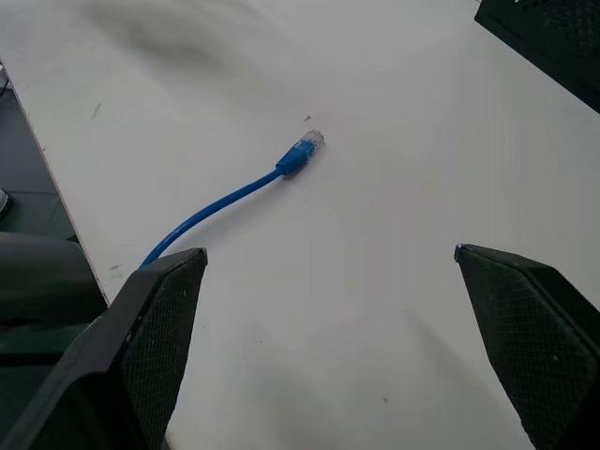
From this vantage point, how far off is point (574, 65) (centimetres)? About 26.9 cm
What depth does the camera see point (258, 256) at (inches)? About 7.6 in
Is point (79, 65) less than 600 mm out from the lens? Yes
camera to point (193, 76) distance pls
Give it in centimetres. About 27.8 cm
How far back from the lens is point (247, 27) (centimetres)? About 31.2 cm
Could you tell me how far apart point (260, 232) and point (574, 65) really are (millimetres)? About 264 mm
